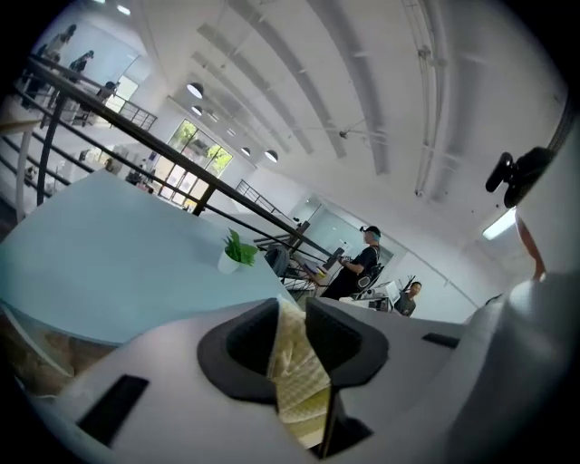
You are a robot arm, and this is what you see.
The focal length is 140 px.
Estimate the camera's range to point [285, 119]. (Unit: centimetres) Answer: 383.5
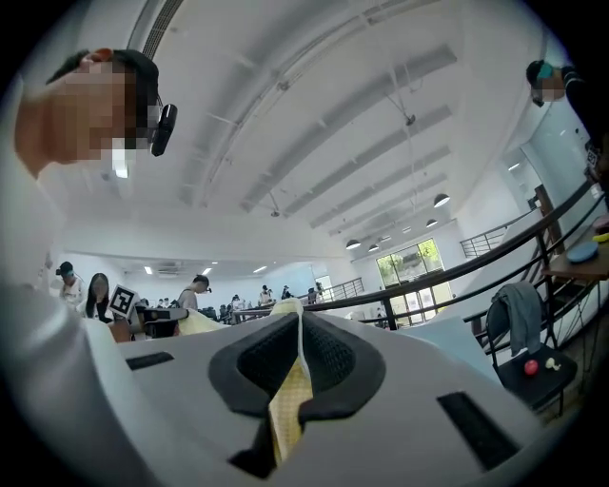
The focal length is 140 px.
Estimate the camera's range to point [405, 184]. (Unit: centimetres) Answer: 422.2
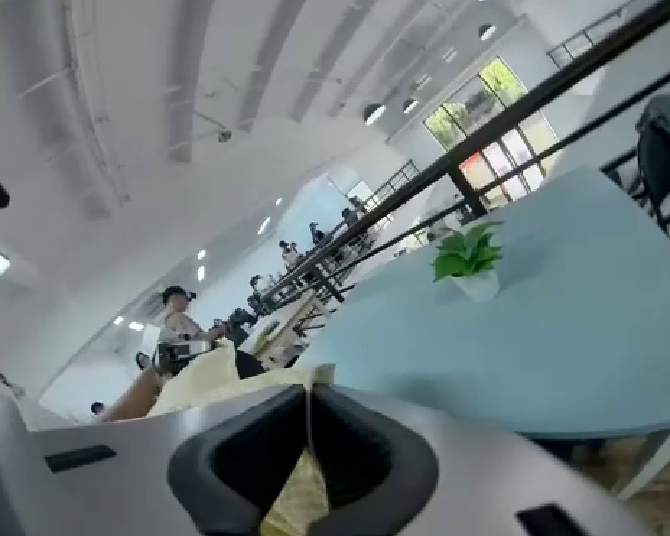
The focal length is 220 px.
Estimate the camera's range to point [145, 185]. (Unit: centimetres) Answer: 267.9
